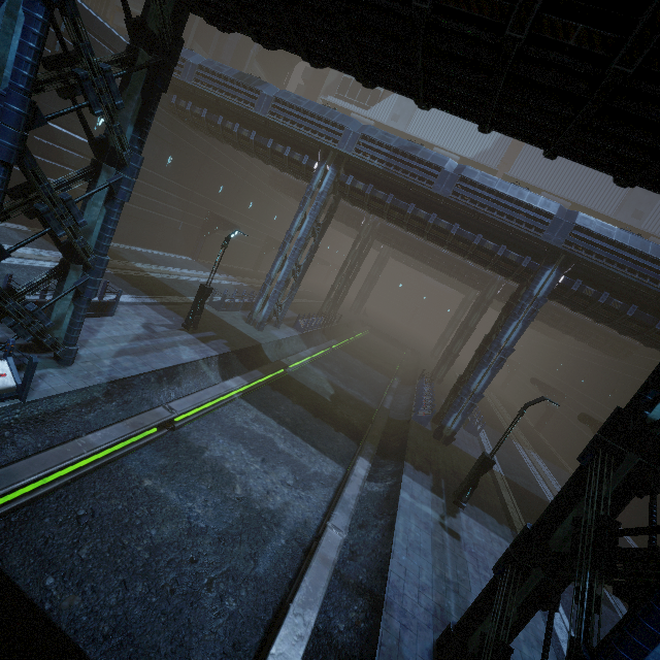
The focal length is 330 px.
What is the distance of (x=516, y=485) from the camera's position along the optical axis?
18844 mm

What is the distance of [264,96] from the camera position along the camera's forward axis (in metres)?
20.0

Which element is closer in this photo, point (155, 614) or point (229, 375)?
point (155, 614)

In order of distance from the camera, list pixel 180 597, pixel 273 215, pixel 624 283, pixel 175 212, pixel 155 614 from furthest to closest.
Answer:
pixel 273 215 > pixel 175 212 > pixel 624 283 > pixel 180 597 > pixel 155 614

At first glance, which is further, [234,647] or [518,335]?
[518,335]

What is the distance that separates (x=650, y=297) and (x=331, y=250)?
185 feet

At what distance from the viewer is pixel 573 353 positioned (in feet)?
126

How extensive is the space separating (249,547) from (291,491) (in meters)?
2.78

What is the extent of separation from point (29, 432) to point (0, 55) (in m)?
8.23

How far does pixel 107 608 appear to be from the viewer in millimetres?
6316

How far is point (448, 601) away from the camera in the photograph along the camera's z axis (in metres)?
8.92

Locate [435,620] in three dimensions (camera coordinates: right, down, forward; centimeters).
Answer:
(263, 722, 821)

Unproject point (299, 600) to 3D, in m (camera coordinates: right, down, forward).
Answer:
(-0.68, 6.09, 7.43)

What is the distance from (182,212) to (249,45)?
1081 inches

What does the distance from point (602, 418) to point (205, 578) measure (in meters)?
33.0

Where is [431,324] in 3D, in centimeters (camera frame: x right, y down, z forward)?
(2314, -129, 7519)

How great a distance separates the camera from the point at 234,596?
24.8 ft

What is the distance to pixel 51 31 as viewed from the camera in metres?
16.0

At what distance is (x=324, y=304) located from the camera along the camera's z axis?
119 feet

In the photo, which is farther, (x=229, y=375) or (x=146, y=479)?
(x=229, y=375)

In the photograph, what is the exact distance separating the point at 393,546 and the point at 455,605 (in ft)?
6.65

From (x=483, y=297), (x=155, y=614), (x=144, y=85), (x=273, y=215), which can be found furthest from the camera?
(x=273, y=215)

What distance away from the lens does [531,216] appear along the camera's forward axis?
1661cm
